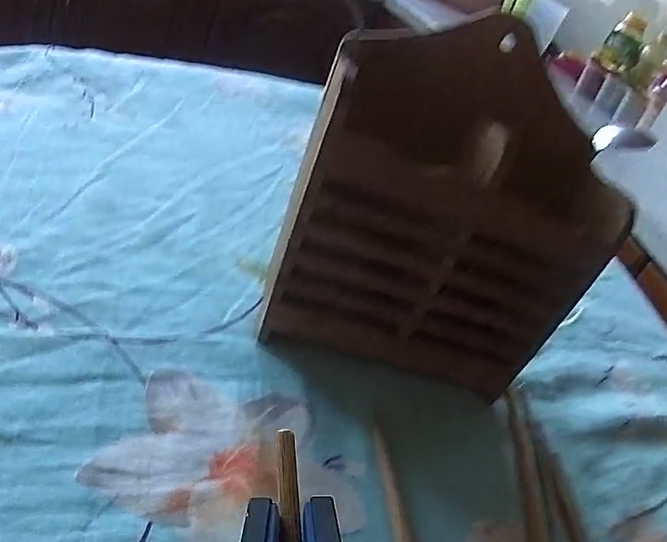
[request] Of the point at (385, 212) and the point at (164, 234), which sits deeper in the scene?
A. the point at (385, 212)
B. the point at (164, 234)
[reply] B
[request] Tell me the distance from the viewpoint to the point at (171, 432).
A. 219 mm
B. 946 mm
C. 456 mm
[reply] A
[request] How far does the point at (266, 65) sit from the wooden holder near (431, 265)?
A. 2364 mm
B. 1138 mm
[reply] B
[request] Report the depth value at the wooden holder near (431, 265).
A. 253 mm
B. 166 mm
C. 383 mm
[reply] A
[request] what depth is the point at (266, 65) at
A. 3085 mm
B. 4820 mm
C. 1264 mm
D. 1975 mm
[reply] C
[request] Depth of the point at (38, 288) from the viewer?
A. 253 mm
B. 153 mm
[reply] A
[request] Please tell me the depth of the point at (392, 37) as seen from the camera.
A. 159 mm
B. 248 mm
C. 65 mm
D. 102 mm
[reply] B
